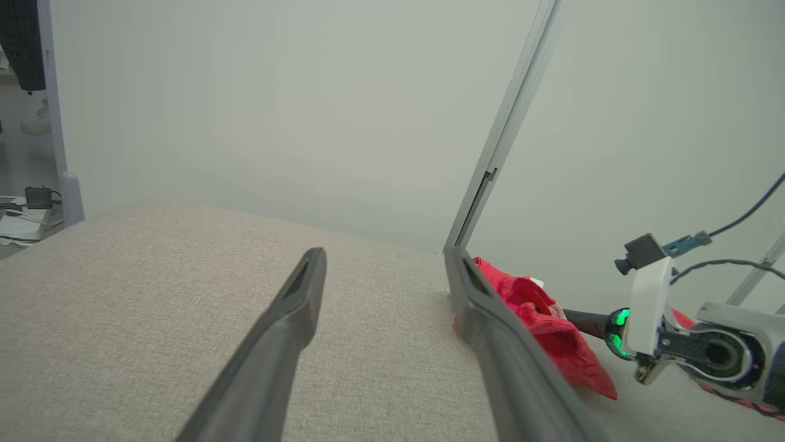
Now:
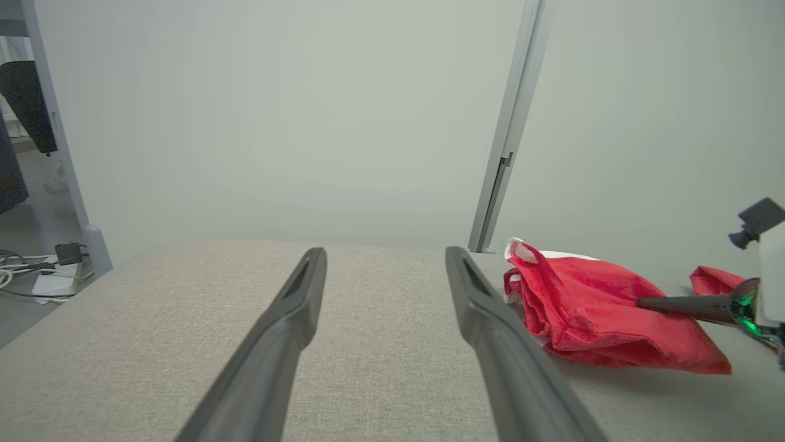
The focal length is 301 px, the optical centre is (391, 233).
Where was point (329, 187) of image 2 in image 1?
[318, 172]
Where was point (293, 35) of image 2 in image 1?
[305, 17]
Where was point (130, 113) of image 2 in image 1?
[127, 65]
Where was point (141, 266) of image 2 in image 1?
[120, 219]
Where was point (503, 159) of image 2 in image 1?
[487, 173]
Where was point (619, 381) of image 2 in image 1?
hidden
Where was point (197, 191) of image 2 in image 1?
[184, 155]
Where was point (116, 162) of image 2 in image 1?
[105, 112]
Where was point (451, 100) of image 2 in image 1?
[448, 109]
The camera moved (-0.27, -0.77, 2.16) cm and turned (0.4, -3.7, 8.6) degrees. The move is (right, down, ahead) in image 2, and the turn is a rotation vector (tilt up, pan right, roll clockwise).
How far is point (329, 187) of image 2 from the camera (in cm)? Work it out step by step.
Match in image 1: (318, 172)
Lens distortion: small
Without the rotation = (318, 172) rotated by (-0.4, 3.7, -8.6) degrees = (330, 185)
Shift in y = 185 - 187 = -2 px, too small to triangulate
Depth by eye ≈ 72.9 cm
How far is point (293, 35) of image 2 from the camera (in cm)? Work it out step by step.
Match in image 1: (305, 17)
Lens distortion: small
Without the rotation = (305, 17) rotated by (-0.4, 3.7, -8.6) degrees = (296, 38)
Shift in x = 296 - 293 = 3 px, too small to triangulate
Depth by eye ≈ 59.7 cm
